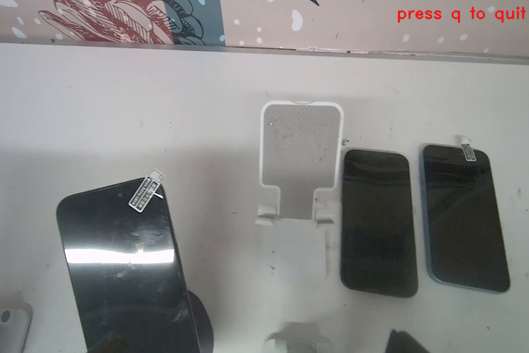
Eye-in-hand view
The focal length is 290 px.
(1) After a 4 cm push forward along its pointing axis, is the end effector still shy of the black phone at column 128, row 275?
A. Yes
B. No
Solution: A
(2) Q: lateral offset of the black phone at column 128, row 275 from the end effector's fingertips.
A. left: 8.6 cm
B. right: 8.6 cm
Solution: A
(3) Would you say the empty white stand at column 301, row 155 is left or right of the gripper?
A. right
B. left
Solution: A
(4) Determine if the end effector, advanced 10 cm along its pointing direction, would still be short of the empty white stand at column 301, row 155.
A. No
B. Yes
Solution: B
